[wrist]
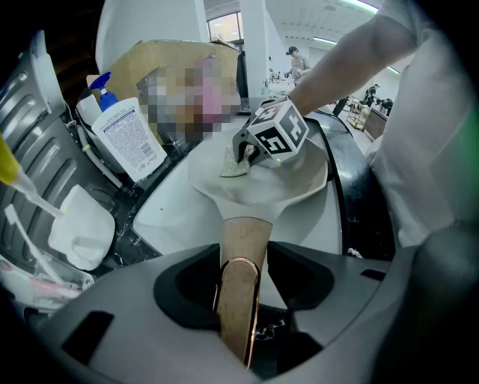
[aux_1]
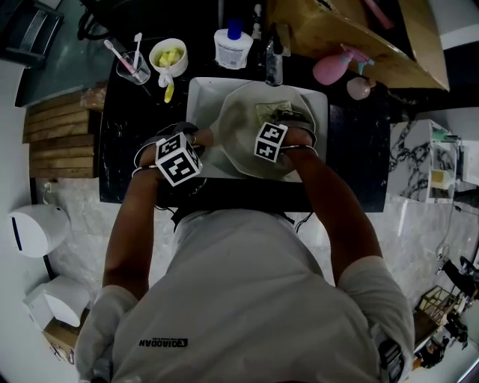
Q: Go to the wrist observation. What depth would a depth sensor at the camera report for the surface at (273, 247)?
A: About 8.3 centimeters
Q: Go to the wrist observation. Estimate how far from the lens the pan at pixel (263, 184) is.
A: About 28.2 centimeters
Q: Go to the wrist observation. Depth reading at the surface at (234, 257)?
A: About 8.7 centimeters
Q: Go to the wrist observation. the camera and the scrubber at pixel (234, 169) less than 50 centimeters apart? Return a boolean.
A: True
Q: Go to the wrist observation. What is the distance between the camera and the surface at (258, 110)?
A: About 19.1 centimeters
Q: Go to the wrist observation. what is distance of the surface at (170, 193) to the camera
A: About 19.8 centimeters
